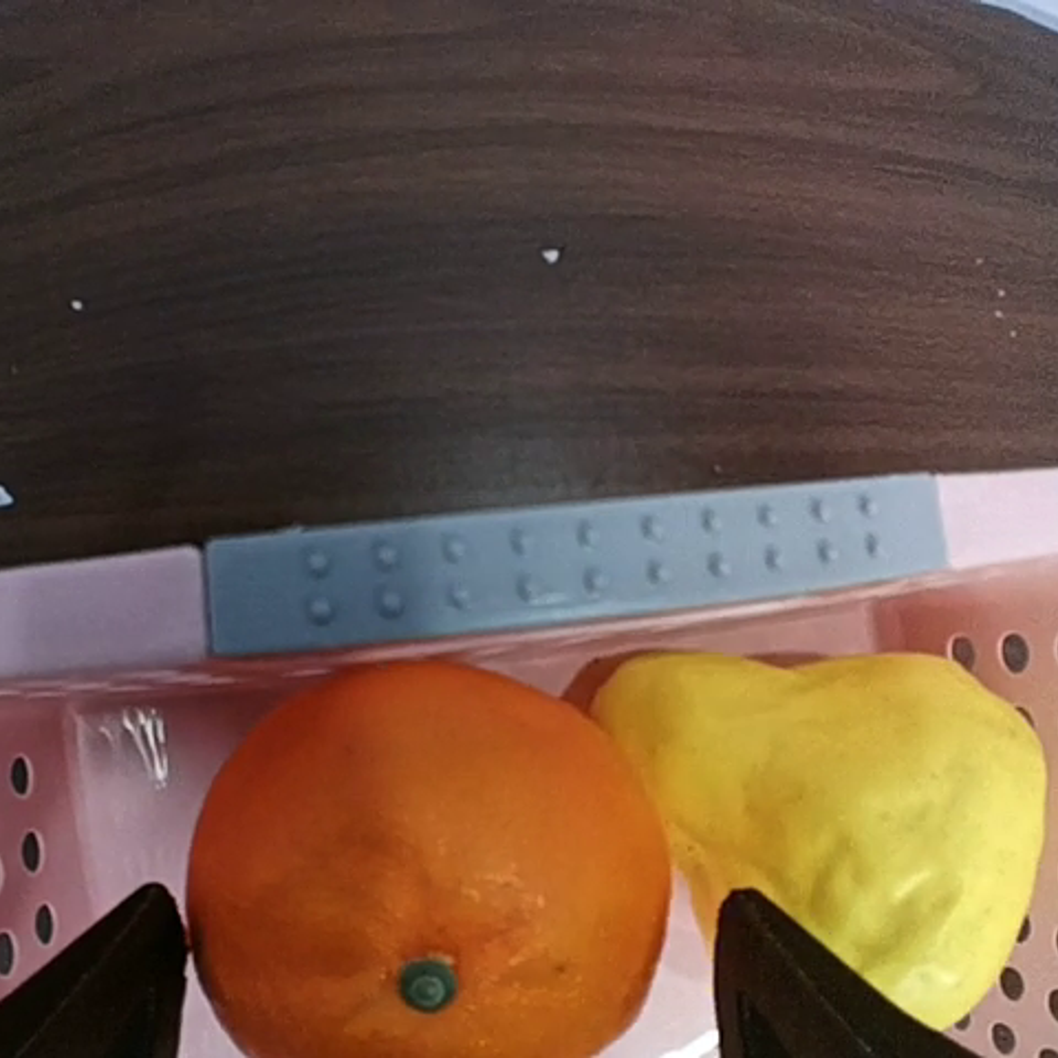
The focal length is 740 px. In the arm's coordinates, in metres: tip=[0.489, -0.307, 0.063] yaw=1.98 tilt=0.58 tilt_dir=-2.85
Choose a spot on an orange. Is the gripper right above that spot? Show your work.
Orange: at (430, 860)
Spot straight below the gripper: (449, 935)
Gap right in the picture ≈ -0.003 m
Gap up in the picture ≈ 0.016 m
Picture right, in the arm's axes = (cos(yaw), sin(yaw)) = (cos(1.98), sin(1.98)) = (-0.398, 0.917)
Picture up, in the arm's axes = (-sin(yaw), cos(yaw)) = (-0.917, -0.398)
Move = gap right · picture right + gap up · picture up = -0.003 · (-0.398, 0.917) + 0.016 · (-0.917, -0.398) = (-0.013, -0.009) m
Goal = tip + move = (0.489, -0.307) + (-0.013, -0.009) = (0.476, -0.316) m
Distance to move = √((-0.013)² + (-0.009)²) = 0.016 m
Lined up (within 0.02 m)? 0.016 < 0.02, so yes
